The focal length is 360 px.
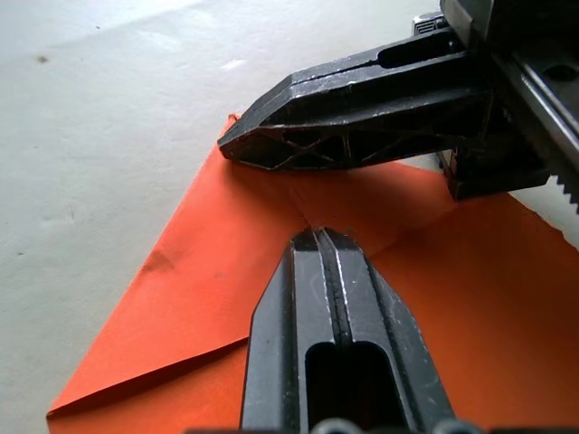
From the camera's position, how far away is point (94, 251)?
0.315 ft

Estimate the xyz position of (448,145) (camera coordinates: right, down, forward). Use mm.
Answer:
(43, -19, 95)

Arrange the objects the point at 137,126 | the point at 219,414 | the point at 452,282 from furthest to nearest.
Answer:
the point at 137,126
the point at 452,282
the point at 219,414

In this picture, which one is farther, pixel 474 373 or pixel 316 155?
pixel 316 155

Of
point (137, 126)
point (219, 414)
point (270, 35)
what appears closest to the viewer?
point (219, 414)

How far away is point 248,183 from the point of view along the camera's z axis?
114 mm

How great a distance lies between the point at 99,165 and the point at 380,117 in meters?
0.086

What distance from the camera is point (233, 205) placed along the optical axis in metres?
0.106

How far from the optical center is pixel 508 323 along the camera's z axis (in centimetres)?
9.3

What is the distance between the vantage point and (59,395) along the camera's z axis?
0.076m

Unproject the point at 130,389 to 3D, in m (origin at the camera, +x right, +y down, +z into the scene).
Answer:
(-0.034, 0.037, 0.075)

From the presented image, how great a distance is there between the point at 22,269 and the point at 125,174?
0.038 meters

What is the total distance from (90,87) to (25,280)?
76 mm

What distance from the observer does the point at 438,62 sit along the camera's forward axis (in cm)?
8.5

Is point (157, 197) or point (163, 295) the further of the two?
point (157, 197)

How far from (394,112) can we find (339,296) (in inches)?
1.91

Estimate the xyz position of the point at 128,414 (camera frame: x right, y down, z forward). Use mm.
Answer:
(-33, 41, 73)

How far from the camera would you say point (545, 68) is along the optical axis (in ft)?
0.232

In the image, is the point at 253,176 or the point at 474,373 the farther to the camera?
the point at 253,176

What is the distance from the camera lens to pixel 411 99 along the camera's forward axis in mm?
88

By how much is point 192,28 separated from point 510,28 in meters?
0.133

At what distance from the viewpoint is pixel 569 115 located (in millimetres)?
64

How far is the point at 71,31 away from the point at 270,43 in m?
0.083
